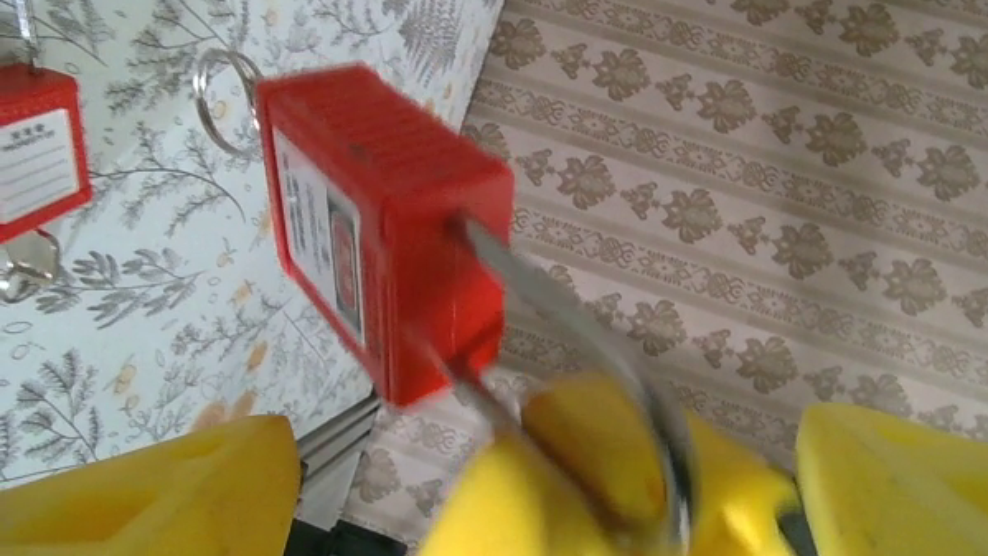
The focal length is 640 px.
[request] Answer true or false: the lifted padlock seen at [371, 230] is to the right of the bench padlock seen at [33, 164].
[reply] True
[request] Packing a shelf left to right in the order shown in the photo, does the bench padlock seen at [33, 164] go in before or after the lifted padlock seen at [371, 230]?
[reply] Before
[request] With two side-by-side cameras at this spot, which would have the bigger pixel offset between views: the lifted padlock seen at [371, 230] or the bench padlock seen at [33, 164]?
[reply] The lifted padlock
